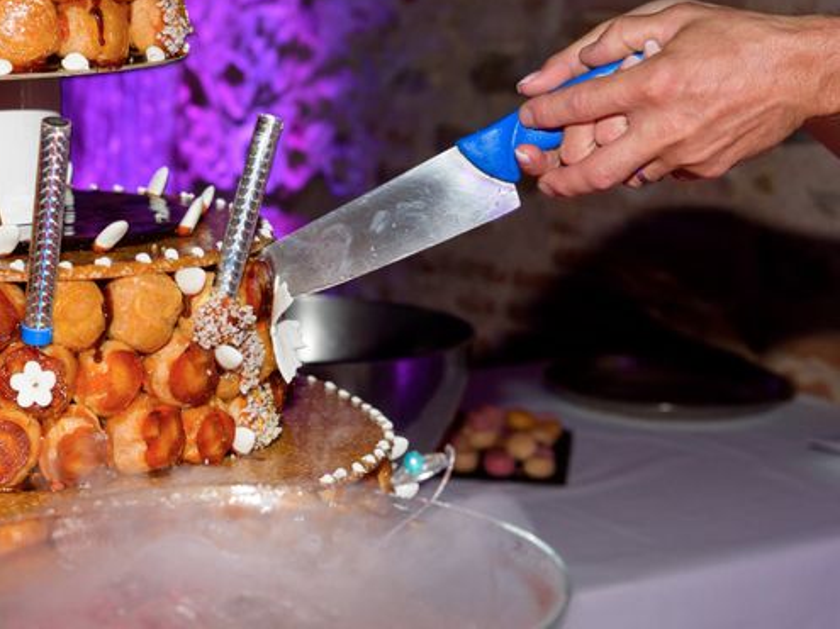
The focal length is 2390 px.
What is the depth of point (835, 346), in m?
2.195
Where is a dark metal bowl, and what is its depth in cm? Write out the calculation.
Pixel: (389, 358)
Opposite edges: (294, 306), (460, 397)
Size in pixels = √((460 - 294)² + (397 - 306)²) = 189 px
True size ≈ 13.0 cm
Distance from the camera = focal length × true size / size in pixels = 2390 × 13.0 / 189 = 164.4 cm
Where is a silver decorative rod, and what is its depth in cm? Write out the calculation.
Pixel: (46, 229)
Opposite edges: (36, 345), (56, 116)
Size in pixels = √((56 - 36)² + (345 - 116)²) = 230 px
True size ≈ 11.2 cm
Distance from the camera = focal length × true size / size in pixels = 2390 × 11.2 / 230 = 116.4 cm
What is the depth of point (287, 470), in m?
1.249
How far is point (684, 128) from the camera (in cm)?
131.4
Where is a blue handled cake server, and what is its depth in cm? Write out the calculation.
Pixel: (414, 207)
Opposite edges: (282, 282), (618, 65)
Size in pixels = √((618 - 282)² + (282 - 65)²) = 400 px
True size ≈ 21.8 cm
Distance from the camera = focal length × true size / size in pixels = 2390 × 21.8 / 400 = 130.3 cm
